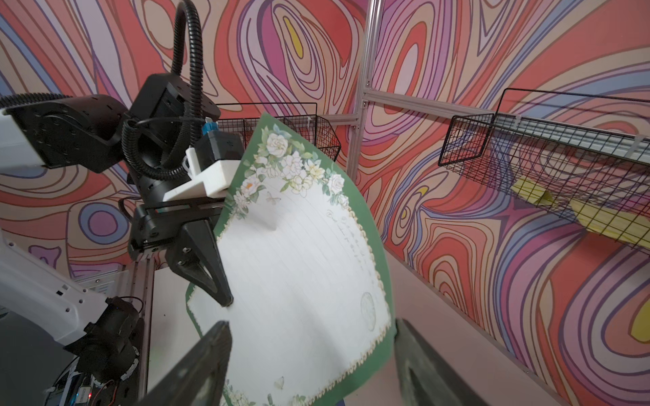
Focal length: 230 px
Point column 73, row 390 is how far from the camera, in millimeters? A rough figure will do.
Answer: About 412 millimeters.
Could you check which is nearer to the camera, point column 362, row 33 or point column 581, row 41?
Answer: Point column 581, row 41.
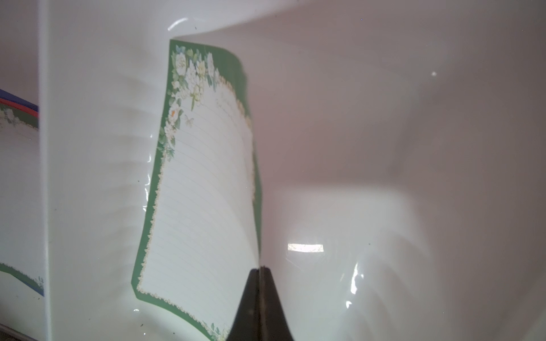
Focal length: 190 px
Point column 210, row 232 is how far from the camera, in millimeters? A rough figure will do.
Answer: About 183 millimeters.
Could you check which is nearer to the camera, point column 404, row 72 or point column 114, row 49?
Answer: Point column 404, row 72.
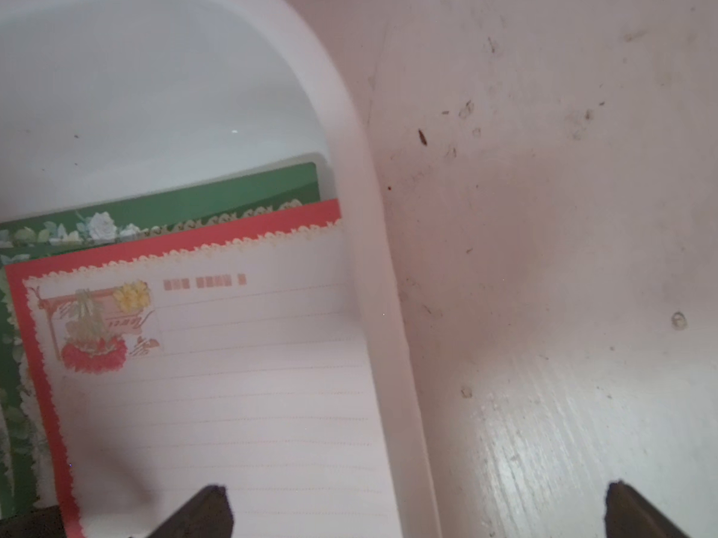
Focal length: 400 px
Point column 215, row 163 is how far from the camera, in millimeters? A rough figure will do.
Answer: About 172 millimeters.
